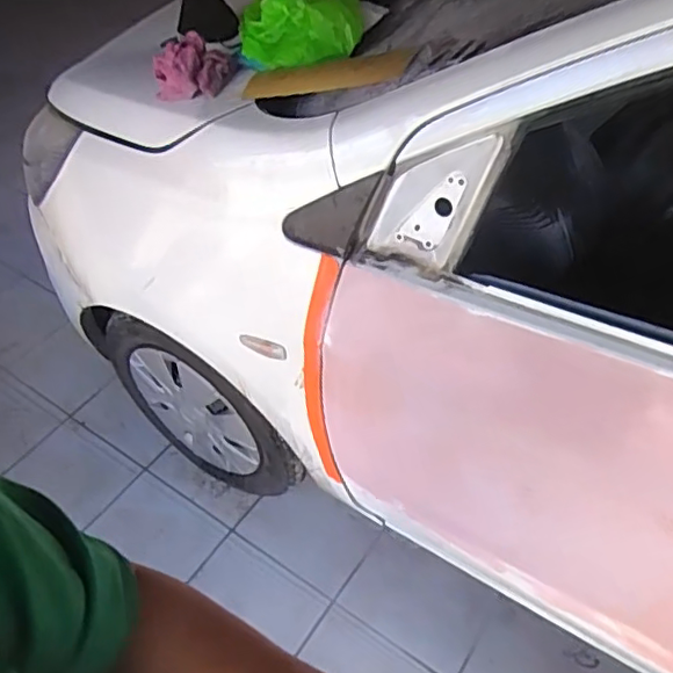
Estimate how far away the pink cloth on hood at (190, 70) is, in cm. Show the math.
Edge pixels: (153, 66), (238, 66)
True span ≈ 13.7 cm
Apparent span = 238 - 153 = 85 px
Focal length ≈ 660 px
Distance from the camera = focal length * true span / apparent span = 660 * 13.7 / 85 = 106.4 cm
